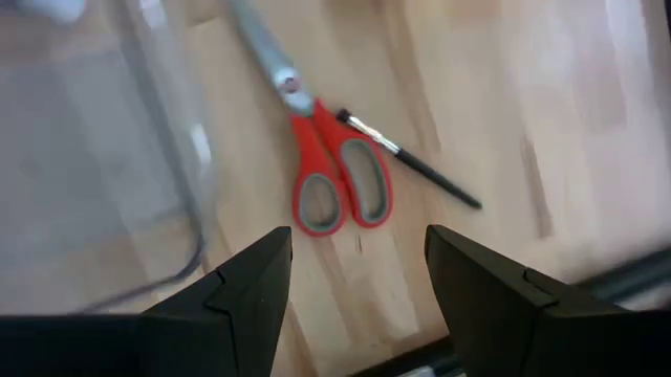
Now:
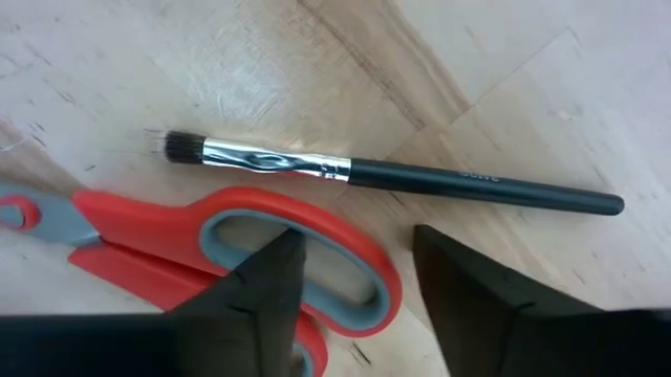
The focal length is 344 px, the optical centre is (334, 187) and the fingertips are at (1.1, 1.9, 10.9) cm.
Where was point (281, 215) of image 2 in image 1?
[370, 148]
